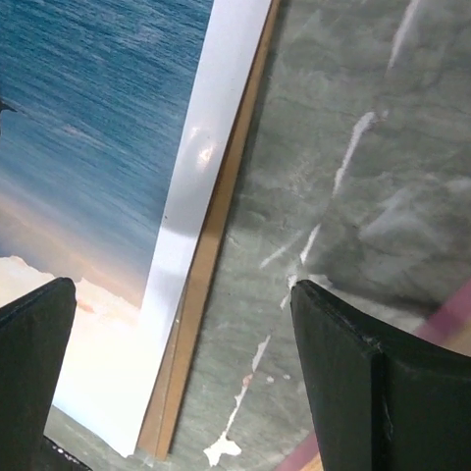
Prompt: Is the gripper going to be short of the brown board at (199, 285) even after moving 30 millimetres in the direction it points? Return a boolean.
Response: false

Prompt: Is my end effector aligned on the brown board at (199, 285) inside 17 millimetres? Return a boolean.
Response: false

